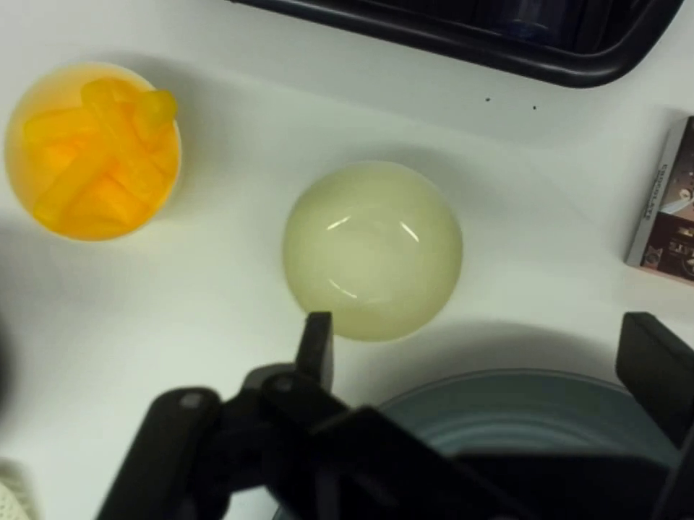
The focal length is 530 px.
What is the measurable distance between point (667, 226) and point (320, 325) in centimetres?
19.3

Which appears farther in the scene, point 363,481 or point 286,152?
point 286,152

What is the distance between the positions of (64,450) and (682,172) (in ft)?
1.15

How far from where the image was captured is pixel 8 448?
301 millimetres

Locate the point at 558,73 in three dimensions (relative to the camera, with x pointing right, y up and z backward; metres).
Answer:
(0.094, 0.083, -0.232)

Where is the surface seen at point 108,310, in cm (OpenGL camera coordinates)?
(-12.8, -2.8, -29.2)

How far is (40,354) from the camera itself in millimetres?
297

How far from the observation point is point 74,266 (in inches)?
11.51

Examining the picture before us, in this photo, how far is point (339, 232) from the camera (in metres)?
0.28

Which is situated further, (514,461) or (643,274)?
(643,274)

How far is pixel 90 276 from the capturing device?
29.2 centimetres

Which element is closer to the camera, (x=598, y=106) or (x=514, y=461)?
(x=514, y=461)

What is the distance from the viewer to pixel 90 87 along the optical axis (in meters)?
0.24

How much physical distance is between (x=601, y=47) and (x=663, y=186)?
72 millimetres

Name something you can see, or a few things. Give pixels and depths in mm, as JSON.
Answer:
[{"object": "black container", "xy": [456, 44], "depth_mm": 234}, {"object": "desk", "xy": [196, 304], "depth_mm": 288}, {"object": "white bowl", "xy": [46, 93], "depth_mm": 247}, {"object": "cream bowl", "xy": [372, 252], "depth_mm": 279}]

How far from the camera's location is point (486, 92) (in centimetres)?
26.9

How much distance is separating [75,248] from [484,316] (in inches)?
8.71

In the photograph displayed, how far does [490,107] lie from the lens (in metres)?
0.27
